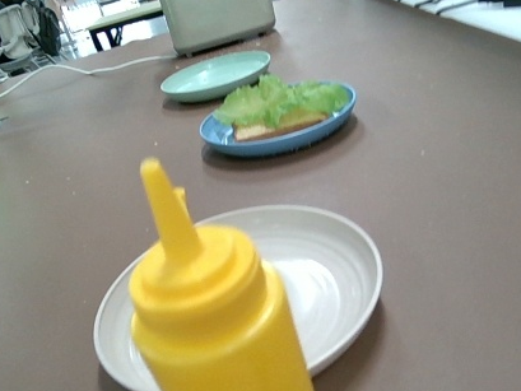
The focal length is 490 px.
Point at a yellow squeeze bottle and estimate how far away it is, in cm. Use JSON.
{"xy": [214, 335], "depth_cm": 12.6}
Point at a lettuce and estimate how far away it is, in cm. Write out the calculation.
Pixel: (263, 103)
Edges: (225, 98), (342, 106)
Span in pixels = sqrt((342 - 225)**2 + (106 - 98)**2) = 117 px
Real span ~ 15.1 cm
Depth = focal length * real span / span in pixels = 490 * 15.1 / 117 = 63.2 cm
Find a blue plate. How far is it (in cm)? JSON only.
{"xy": [217, 133], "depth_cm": 61.7}
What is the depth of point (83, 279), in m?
0.440
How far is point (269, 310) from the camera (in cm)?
13.1
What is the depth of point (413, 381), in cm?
26.8
